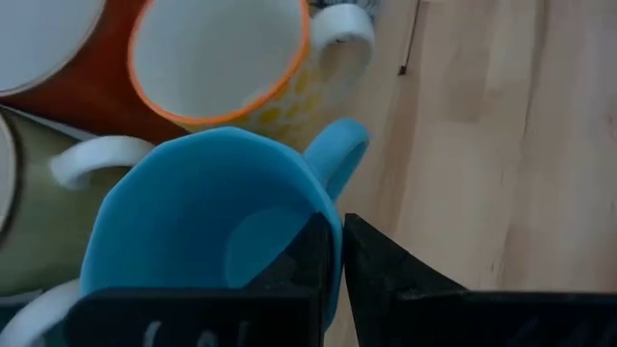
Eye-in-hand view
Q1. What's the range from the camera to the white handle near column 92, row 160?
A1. 0.136 meters

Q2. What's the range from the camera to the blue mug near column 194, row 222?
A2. 0.152 meters

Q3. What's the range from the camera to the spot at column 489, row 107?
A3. 0.347 meters

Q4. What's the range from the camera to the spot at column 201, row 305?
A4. 0.035 meters

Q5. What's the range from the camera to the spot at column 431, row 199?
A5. 0.339 meters

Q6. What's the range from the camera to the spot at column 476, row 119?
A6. 0.347 meters

